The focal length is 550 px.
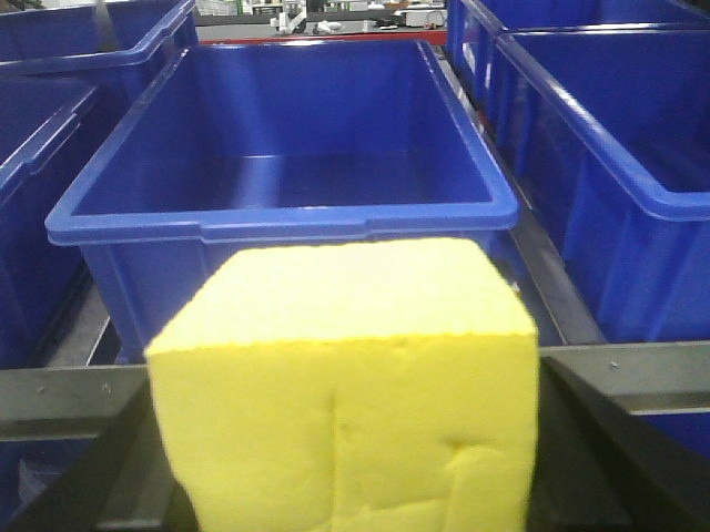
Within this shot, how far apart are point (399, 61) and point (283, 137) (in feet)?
0.700

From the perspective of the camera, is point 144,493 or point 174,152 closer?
point 144,493

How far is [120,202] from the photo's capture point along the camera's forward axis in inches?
21.70

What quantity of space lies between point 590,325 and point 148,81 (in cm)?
60.8

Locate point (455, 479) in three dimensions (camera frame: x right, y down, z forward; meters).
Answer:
(0.015, 0.034, 0.082)

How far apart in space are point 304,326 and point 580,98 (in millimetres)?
818

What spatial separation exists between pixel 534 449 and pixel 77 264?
592 millimetres

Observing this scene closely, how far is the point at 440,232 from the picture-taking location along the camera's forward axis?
1.412 feet

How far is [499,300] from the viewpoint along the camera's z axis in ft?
0.270

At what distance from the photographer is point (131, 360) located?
0.498m

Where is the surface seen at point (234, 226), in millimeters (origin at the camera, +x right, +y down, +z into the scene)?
(-89, -16, 407)

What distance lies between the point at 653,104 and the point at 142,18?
857 mm

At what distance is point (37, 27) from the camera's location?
0.982 m

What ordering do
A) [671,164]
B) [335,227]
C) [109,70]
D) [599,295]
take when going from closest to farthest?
[335,227], [599,295], [109,70], [671,164]

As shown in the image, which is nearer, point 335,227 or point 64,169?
point 335,227

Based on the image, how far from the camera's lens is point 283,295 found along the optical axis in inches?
3.37

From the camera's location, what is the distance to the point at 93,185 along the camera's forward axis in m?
0.493

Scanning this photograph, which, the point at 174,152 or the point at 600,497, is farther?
the point at 174,152

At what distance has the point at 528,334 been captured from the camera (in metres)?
0.075

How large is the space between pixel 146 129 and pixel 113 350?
270 millimetres

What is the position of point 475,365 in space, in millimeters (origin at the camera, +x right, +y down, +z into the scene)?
(17, 16, 76)

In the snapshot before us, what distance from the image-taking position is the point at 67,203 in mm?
448

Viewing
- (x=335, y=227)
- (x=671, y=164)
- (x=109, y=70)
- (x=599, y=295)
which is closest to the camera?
(x=335, y=227)
